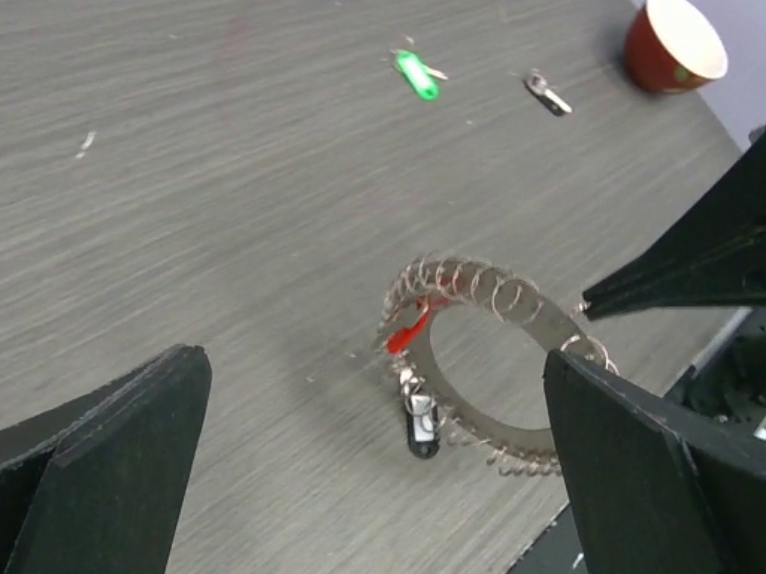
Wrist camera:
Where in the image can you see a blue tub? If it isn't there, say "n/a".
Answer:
n/a
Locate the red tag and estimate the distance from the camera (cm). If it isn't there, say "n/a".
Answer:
x=409, y=332, 32.2 centimetres
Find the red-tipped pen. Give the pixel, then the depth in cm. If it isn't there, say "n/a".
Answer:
n/a
